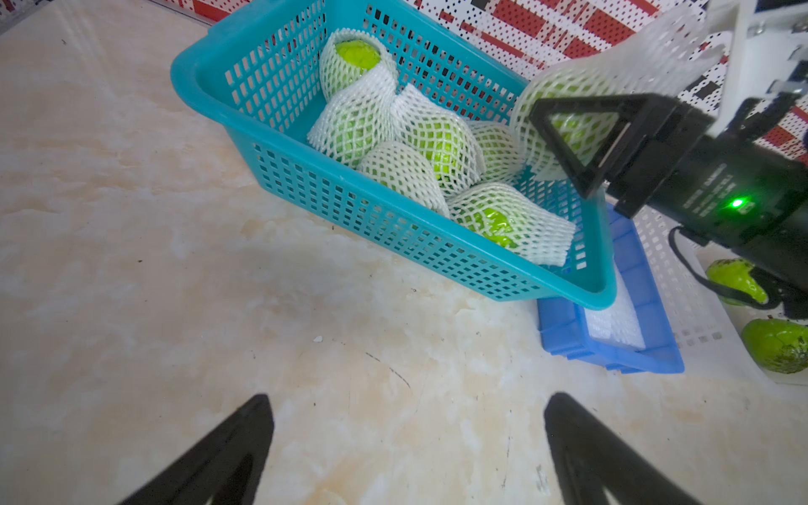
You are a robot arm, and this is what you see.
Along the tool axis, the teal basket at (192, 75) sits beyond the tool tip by 13.7 centimetres.
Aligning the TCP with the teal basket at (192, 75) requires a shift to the left.
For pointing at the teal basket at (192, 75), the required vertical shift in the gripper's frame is up.
